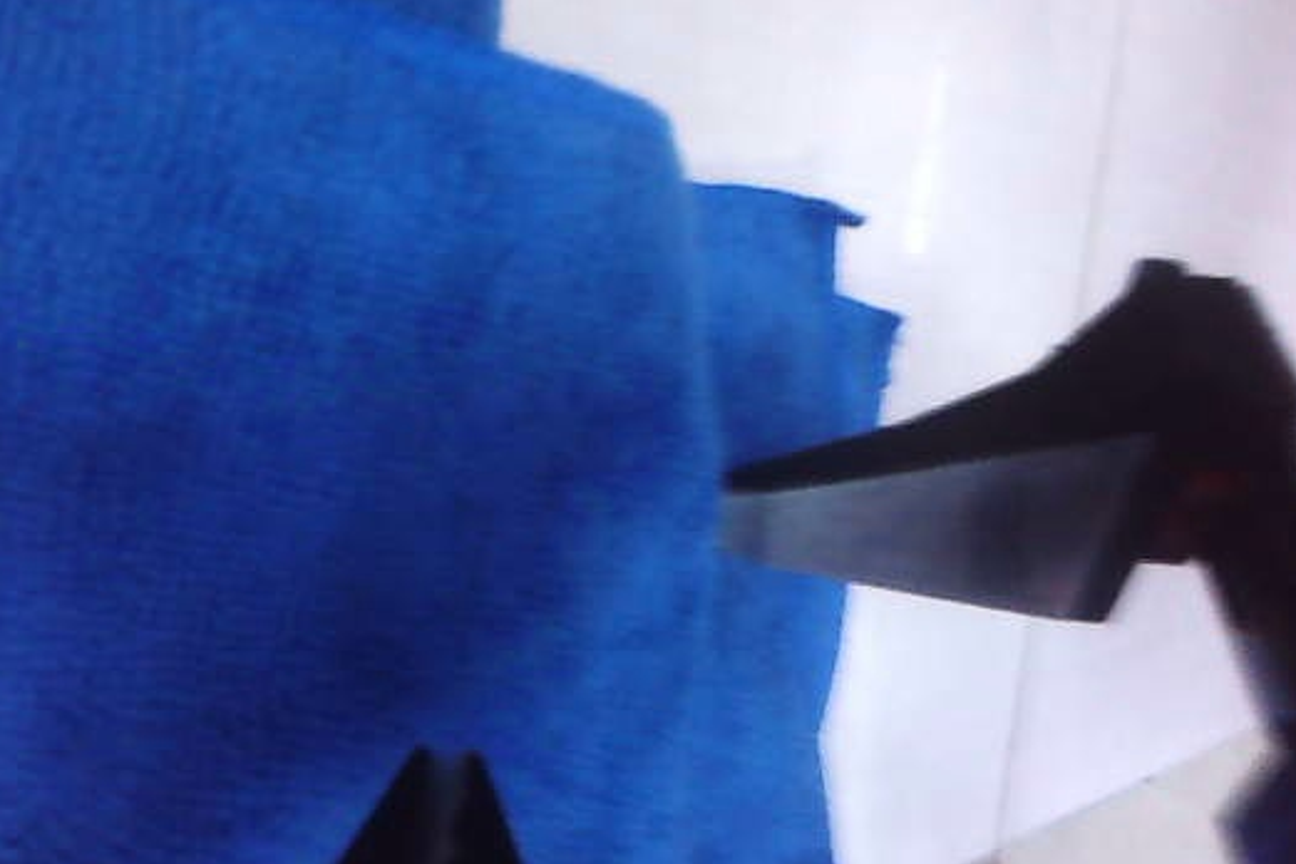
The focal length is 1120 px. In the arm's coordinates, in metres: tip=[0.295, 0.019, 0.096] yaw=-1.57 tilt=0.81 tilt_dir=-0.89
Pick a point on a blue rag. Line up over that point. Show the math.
Blue rag: pixel (261, 363)
Where the gripper would land: (218, 624)
Gap right in the image ≈ 0.005 m
Gap up in the image ≈ 0.031 m
Image right, in the arm's axes = (cos(yaw), sin(yaw)) = (cos(-1.57), sin(-1.57)) = (0.001, -1.000)
Image up, in the arm's axes = (-sin(yaw), cos(yaw)) = (1.000, 0.001)
Move = gap right * image right + gap up * image up = 0.005 * (0.001, -1.000) + 0.031 * (1.000, 0.001) = (0.031, -0.005) m
Target = tip + move = (0.295, 0.019) + (0.031, -0.005) = (0.326, 0.014) m
Distance to move = sqrt(0.031^2 + (-0.005)^2) = 0.031 m
Lined up already (within 0.02 m)? 0.031 >= 0.02, so no
